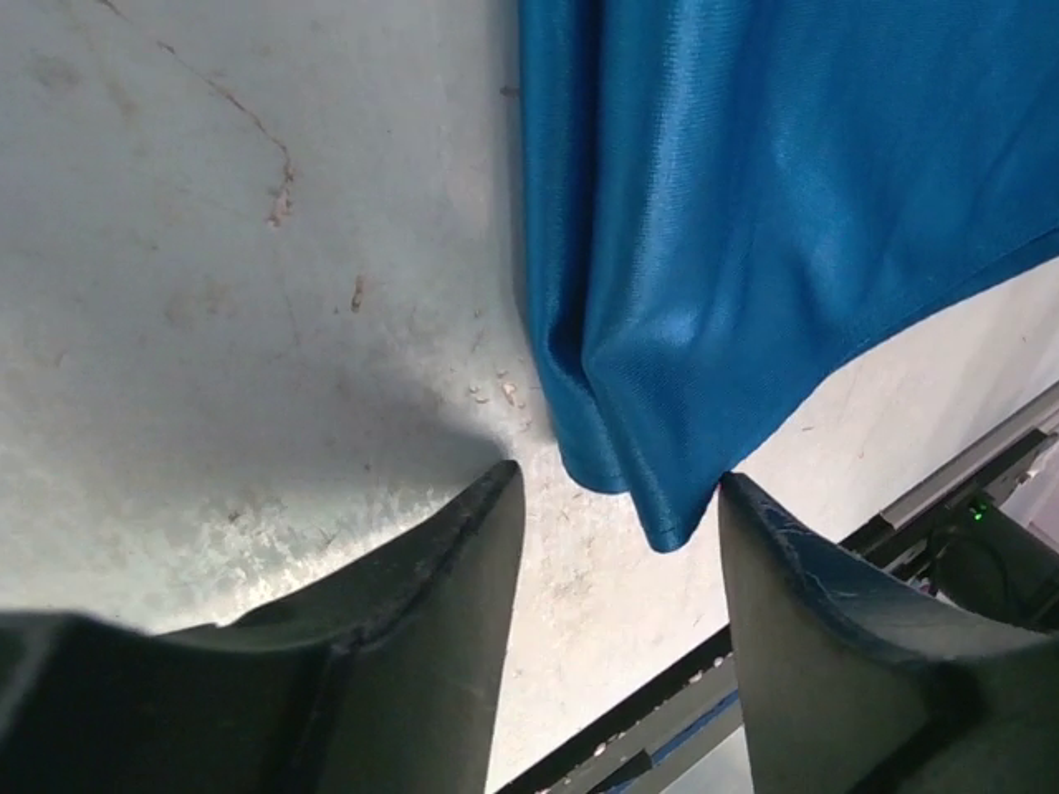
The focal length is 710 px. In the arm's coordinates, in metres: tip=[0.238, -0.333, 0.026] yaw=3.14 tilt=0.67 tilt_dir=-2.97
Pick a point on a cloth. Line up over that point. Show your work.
Cloth: at (816, 161)
Where the gripper would land: (615, 484)
Offset right in the picture ≈ 0.061 m
Offset up in the picture ≈ 0.050 m
Picture right, in the arm's axes = (cos(yaw), sin(yaw)) = (cos(3.14), sin(3.14)) = (-1.000, 0.002)
Picture up, in the arm's axes = (-sin(yaw), cos(yaw)) = (-0.002, -1.000)
Move = offset right * picture right + offset up * picture up = 0.061 * (-1.000, 0.002) + 0.050 * (-0.002, -1.000) = (-0.061, -0.050) m
Goal = tip + move = (0.238, -0.333) + (-0.061, -0.050) = (0.177, -0.383) m
Distance to move = sqrt((-0.061)^2 + (-0.050)^2) = 0.079 m
Lined up already (within 0.02 m)? 0.079 >= 0.02, so no
